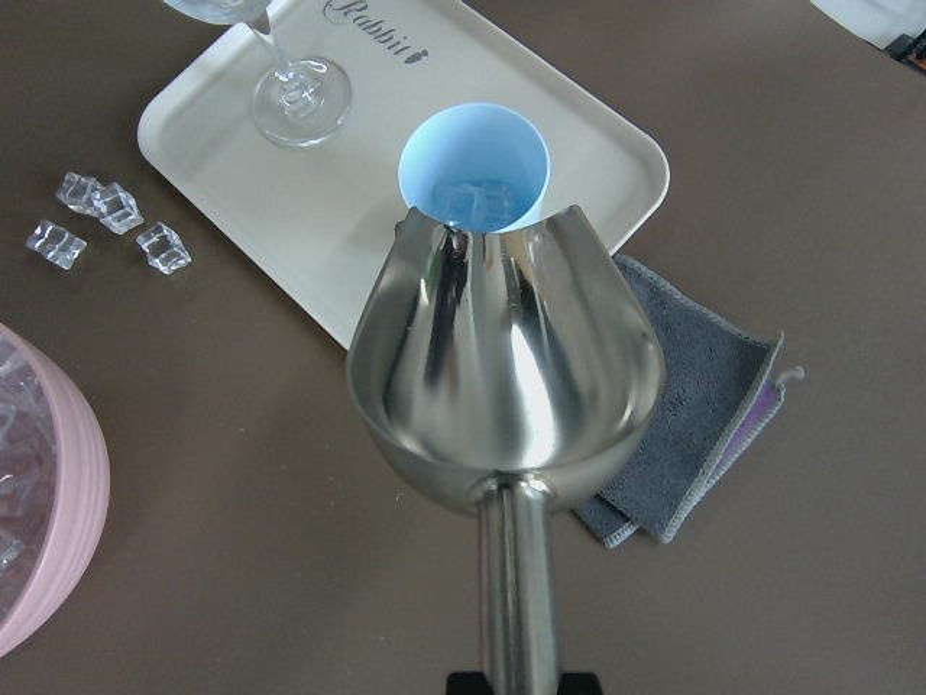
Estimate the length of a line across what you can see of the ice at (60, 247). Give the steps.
Physical size ≈ 3.1 cm
Edge pixels: (34, 230), (76, 257)
Apparent size = √((76 − 34)² + (257 − 230)²) = 50 px
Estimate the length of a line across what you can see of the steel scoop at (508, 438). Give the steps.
Physical size ≈ 6.9 cm
Edge pixels: (412, 485), (664, 364)
Apparent size = √((664 − 412)² + (485 − 364)²) = 280 px
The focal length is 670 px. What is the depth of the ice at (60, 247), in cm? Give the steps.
Depth = focal length × physical size ÷ apparent size = 670 × 3.1 ÷ 50 = 41.5 cm
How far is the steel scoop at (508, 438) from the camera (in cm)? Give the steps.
Depth = focal length × physical size ÷ apparent size = 670 × 6.9 ÷ 280 = 16.5 cm
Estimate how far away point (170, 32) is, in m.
0.48
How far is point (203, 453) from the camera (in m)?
0.40
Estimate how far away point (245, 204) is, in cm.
43.9
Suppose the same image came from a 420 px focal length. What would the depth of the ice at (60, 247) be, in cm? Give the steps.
Depth = focal length × physical size ÷ apparent size = 420 × 3.1 ÷ 50 = 26.0 cm
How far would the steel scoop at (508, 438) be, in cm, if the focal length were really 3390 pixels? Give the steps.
Depth = focal length × physical size ÷ apparent size = 3390 × 6.9 ÷ 280 = 83.5 cm
